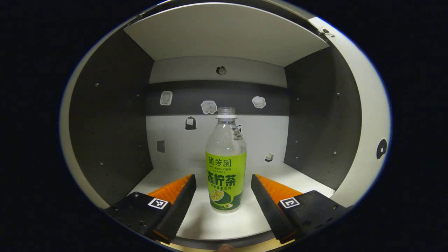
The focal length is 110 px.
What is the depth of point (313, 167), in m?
0.225
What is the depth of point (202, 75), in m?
0.302
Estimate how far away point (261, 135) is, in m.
0.348
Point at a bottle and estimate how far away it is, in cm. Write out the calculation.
Pixel: (226, 144)
Edge pixels: (205, 160), (245, 160)
Apparent size = 245 - 205 = 40 px
Real size ≈ 5.3 cm
Distance from the camera = focal length · real size / apparent size = 110 · 5.3 / 40 = 14.6 cm
